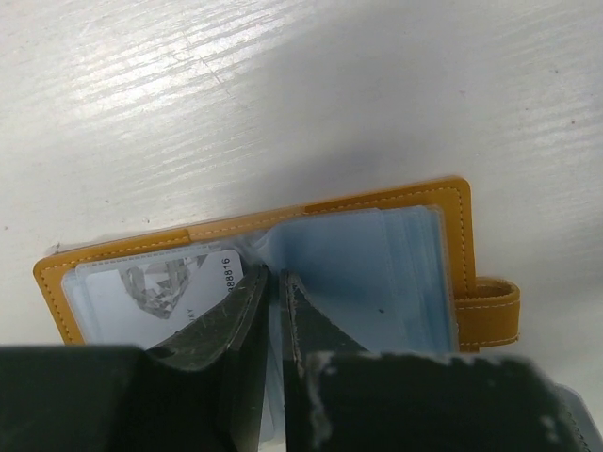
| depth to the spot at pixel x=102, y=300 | 14.5 centimeters. |
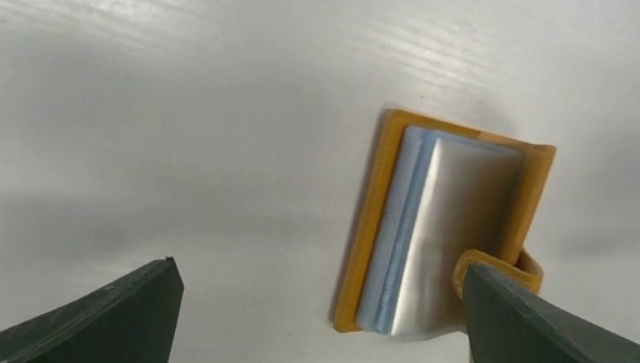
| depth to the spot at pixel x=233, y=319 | 22.7 centimeters. |
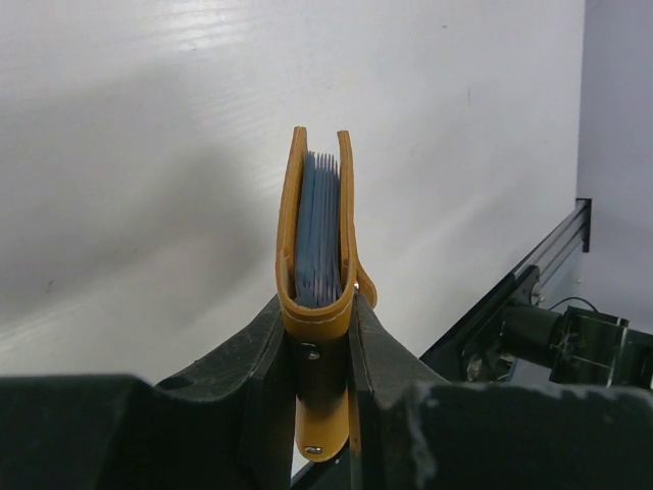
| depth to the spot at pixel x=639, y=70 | 56.4 centimeters. |
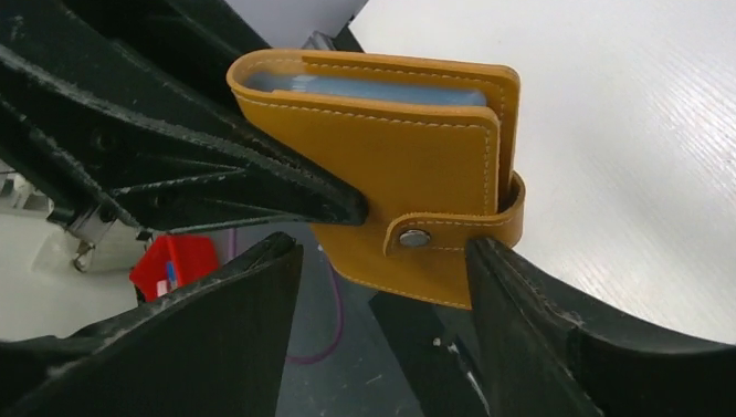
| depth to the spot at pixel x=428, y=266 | 15.9 centimeters. |
